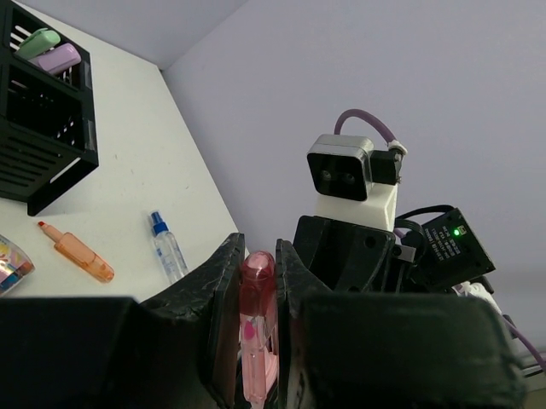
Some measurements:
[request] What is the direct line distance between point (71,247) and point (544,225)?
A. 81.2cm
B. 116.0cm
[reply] A
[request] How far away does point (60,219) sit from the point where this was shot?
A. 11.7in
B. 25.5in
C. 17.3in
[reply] C
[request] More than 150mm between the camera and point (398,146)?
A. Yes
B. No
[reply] A
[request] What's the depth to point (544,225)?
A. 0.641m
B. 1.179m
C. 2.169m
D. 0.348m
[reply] A
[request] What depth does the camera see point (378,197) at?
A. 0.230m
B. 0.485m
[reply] A
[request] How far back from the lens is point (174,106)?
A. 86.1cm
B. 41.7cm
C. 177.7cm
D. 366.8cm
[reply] A
